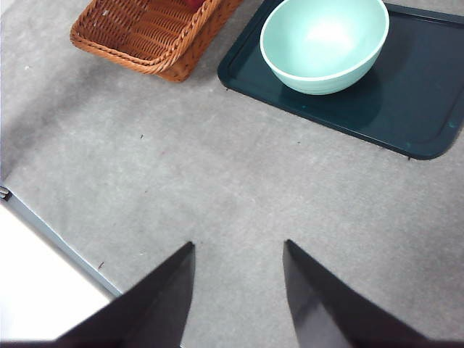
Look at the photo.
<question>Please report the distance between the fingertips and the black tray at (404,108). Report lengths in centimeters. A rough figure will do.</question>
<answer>27</answer>
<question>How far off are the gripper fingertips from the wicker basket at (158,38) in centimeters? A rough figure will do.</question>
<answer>42</answer>
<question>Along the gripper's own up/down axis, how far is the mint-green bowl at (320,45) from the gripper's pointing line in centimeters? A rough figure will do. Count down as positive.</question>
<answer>-7</answer>
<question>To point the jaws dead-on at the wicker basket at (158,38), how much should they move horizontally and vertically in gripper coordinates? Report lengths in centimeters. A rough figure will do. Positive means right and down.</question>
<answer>[-11, -8]</answer>
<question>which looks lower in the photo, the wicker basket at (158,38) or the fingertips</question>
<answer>the fingertips</answer>
